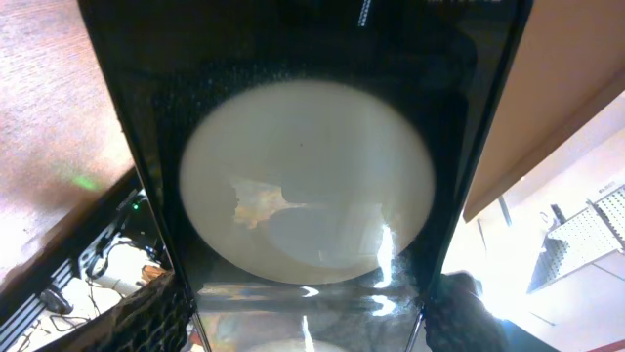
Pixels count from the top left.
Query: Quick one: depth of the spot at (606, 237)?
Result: 1.919 m.
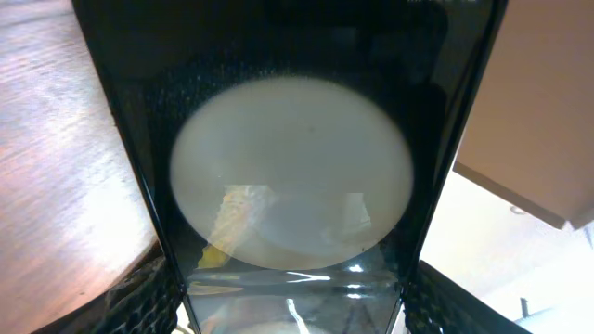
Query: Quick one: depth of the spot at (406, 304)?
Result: 0.095 m.
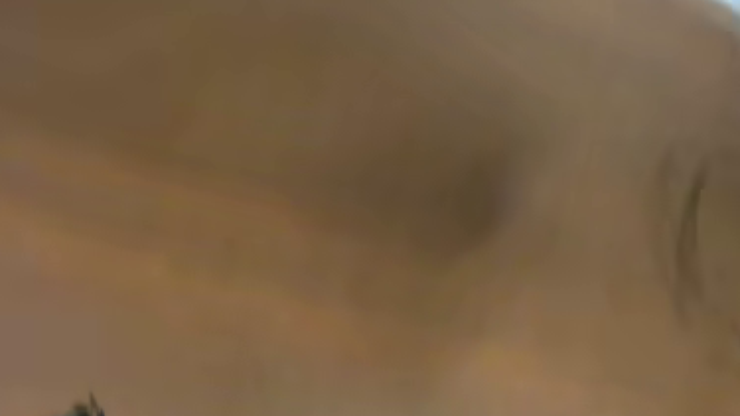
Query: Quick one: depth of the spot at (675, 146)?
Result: 0.585 m.
